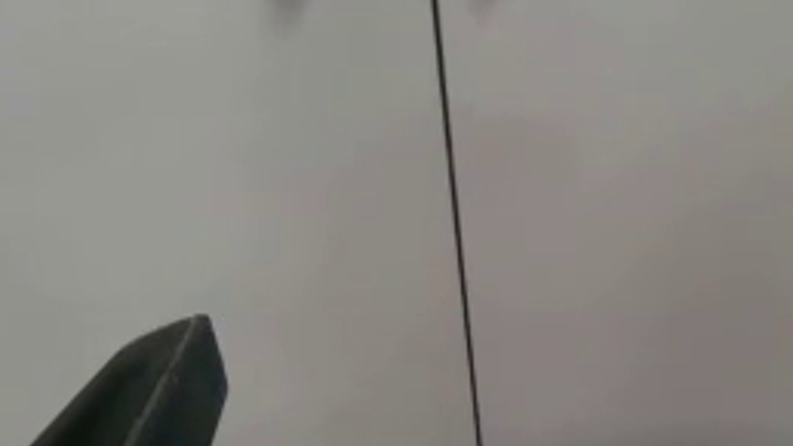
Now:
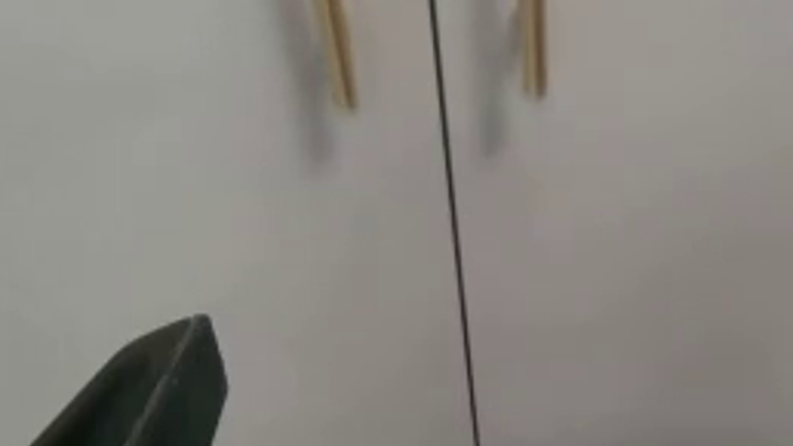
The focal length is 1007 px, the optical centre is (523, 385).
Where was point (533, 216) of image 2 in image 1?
[530, 85]
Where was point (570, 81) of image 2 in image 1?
out of view
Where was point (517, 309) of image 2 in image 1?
[513, 200]
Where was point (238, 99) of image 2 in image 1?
out of view
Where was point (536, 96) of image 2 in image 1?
out of view
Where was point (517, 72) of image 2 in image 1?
out of view
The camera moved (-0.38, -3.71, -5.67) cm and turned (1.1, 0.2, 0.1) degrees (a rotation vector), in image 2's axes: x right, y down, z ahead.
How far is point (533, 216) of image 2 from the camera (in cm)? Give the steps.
In image 1: (530, 85)
Lens distortion: small
Corrected for the turn = (530, 85) rotated by (-1.1, -0.2, -0.1) degrees = (526, 106)
Disparity in y = 106 − 216 = -110 px
Pixels from centre = 106 − 385 = -279 px
Depth = (focal length × move down − pixels from centre × move ahead) ÷ disparity = (1007 × (-3.71) − (-279) × (-5.67)) ÷ (-110) = (-3735.97 − 1581.93) ÷ (-110) = -5317.9 ÷ (-110) = 48.3 cm
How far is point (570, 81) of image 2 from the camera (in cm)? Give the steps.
In image 1: out of view, so can't triangulate
Depth ≈ 42.3 cm
